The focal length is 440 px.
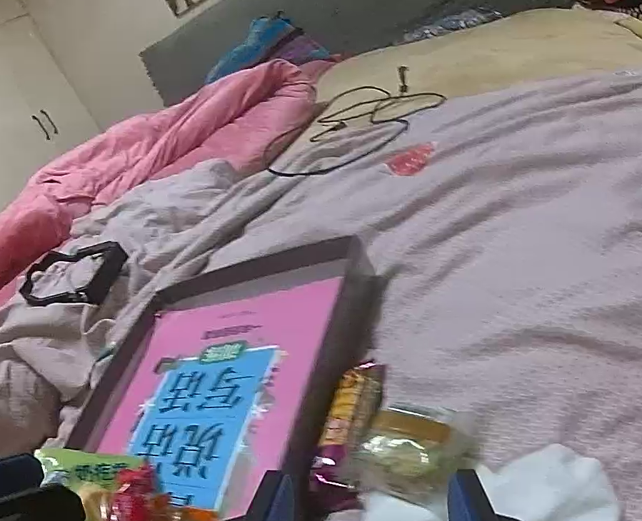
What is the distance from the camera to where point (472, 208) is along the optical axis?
32.1 centimetres

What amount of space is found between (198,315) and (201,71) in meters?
2.174

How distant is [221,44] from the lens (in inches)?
81.57

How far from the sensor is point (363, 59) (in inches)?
62.48

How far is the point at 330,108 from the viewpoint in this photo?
3.275 feet

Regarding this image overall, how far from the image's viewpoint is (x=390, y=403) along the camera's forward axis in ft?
0.706

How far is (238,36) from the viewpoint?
2.023 meters

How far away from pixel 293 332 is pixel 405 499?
15.7 centimetres

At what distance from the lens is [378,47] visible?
6.050 ft

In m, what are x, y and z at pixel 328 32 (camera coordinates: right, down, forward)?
(0.005, -1.094, 1.883)

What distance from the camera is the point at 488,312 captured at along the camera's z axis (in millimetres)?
230

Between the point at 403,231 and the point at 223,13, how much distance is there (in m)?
2.167

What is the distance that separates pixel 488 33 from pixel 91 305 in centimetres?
129.7

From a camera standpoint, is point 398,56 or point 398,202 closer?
point 398,202

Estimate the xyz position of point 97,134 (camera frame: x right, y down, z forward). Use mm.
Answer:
(-1568, -970, 2746)

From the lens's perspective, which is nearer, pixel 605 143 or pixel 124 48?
pixel 605 143

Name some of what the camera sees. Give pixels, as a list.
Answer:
- clear-wrapped cake (415,448)

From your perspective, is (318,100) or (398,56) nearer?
(318,100)
